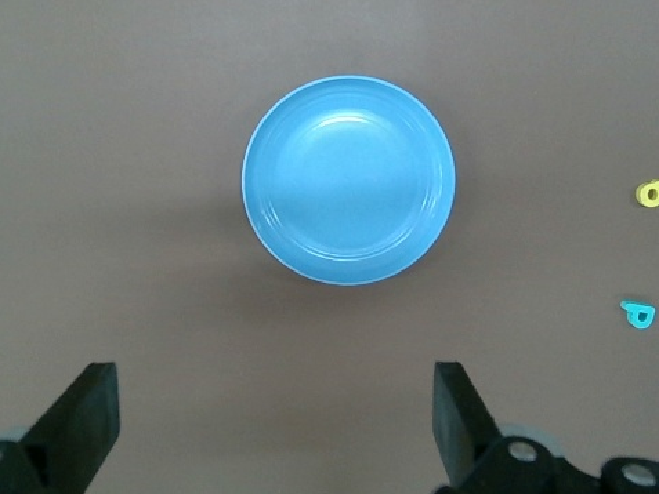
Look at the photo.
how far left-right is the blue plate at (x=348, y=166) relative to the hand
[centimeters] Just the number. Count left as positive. -5
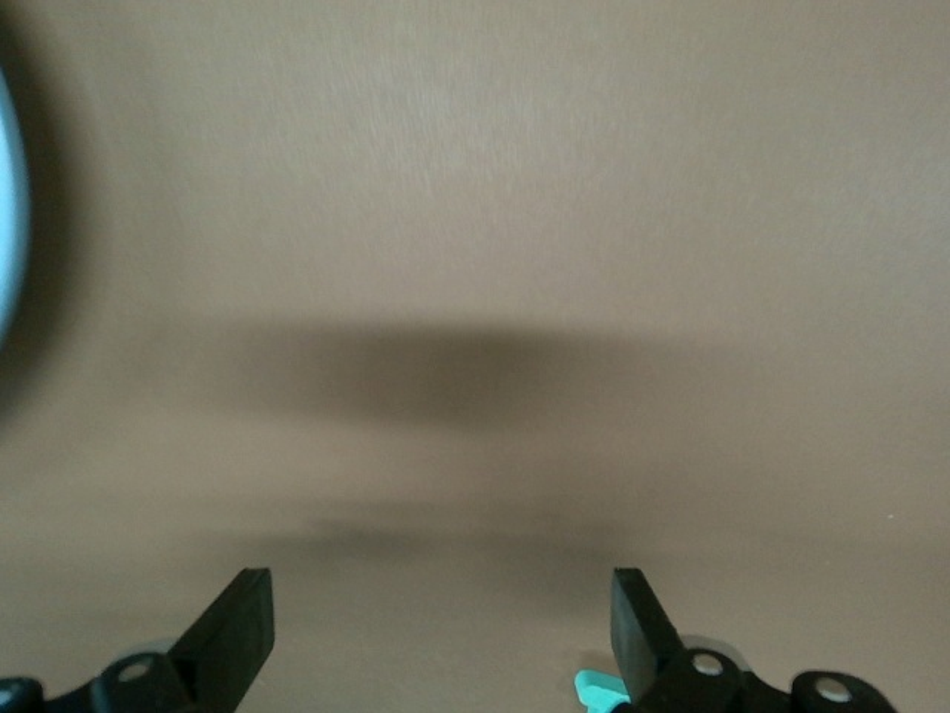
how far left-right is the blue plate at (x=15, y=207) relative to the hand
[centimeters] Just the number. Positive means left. 11
